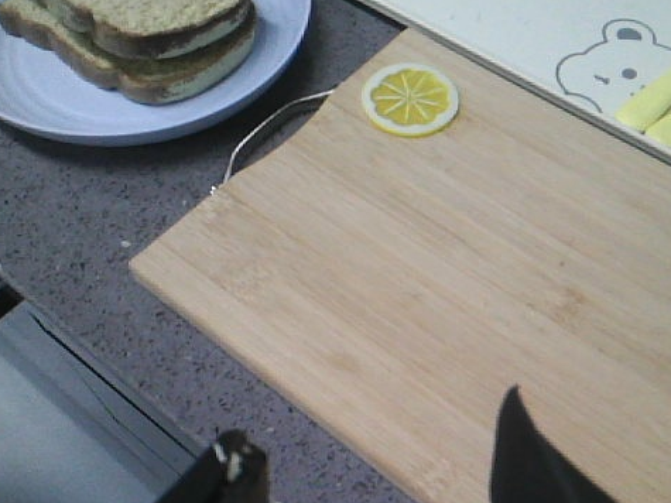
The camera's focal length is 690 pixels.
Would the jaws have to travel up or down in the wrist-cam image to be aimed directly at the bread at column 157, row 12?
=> Up
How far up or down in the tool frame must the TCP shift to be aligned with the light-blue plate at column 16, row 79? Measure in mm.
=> Up: 38 millimetres
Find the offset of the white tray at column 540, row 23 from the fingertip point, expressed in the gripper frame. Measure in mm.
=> Right: 115 millimetres, up: 71 millimetres, forward: 411 millimetres
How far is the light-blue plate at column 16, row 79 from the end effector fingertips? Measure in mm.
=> 419 millimetres
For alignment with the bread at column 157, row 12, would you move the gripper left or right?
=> Left
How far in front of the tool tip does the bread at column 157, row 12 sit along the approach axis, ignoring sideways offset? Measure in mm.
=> 326 millimetres
